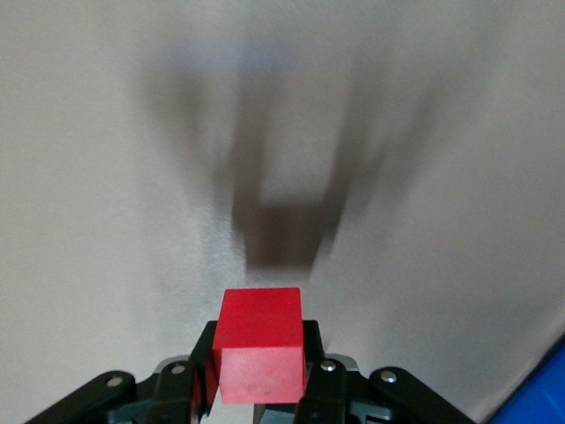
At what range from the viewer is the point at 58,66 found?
13.9 cm

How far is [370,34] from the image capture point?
0.433ft

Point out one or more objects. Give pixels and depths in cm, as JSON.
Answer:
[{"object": "red cube", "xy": [261, 344], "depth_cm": 13.1}]

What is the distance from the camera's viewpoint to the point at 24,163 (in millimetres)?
161

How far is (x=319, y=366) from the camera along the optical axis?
116 millimetres

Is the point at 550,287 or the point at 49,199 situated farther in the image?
the point at 550,287

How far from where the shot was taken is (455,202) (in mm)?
169

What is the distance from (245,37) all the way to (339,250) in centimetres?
11.3

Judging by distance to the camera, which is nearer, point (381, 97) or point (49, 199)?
point (381, 97)

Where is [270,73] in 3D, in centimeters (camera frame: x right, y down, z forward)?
(-0.6, -5.7, 14.0)

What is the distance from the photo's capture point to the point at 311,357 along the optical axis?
126 millimetres

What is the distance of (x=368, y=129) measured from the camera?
0.496 ft

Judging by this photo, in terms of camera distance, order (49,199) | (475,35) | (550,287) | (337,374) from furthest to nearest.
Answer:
(550,287)
(49,199)
(475,35)
(337,374)

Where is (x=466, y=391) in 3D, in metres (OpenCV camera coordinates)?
(0.137, 0.134, 0.254)

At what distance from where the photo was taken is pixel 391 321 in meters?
0.213

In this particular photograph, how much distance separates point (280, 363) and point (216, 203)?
0.081 meters

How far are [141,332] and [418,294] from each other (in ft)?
0.584

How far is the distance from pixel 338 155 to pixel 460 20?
6.9 centimetres
